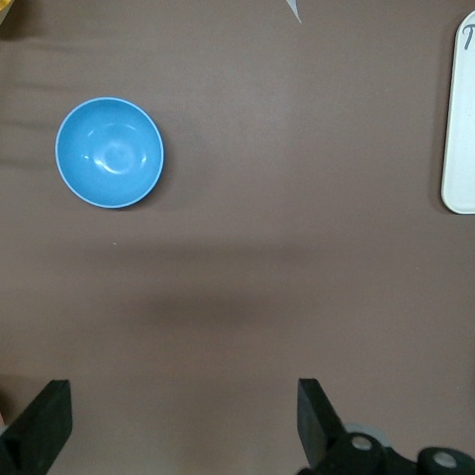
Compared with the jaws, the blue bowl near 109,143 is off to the left.
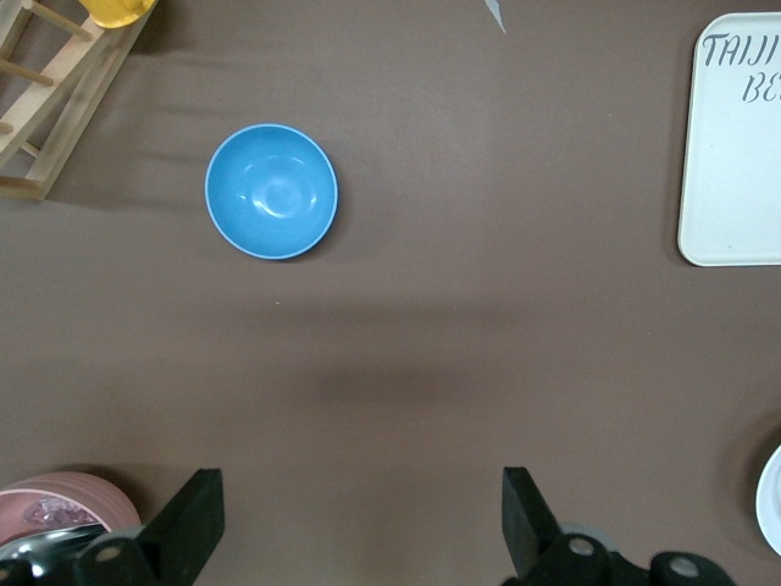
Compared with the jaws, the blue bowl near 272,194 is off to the left.
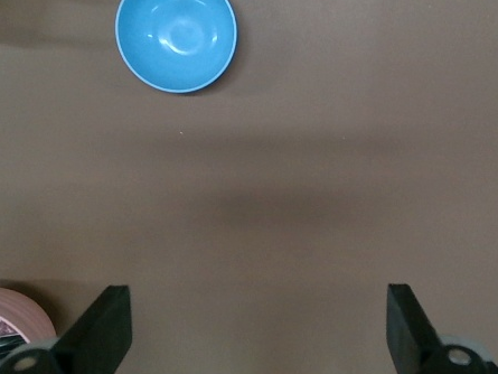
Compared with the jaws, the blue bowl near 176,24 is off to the left.
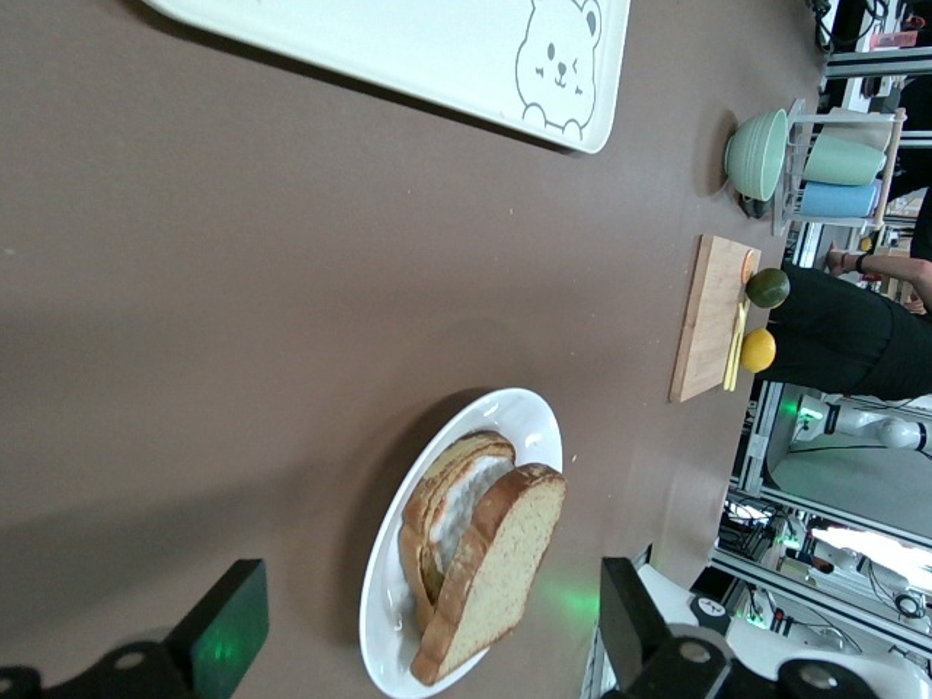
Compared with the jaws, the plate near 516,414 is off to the right.
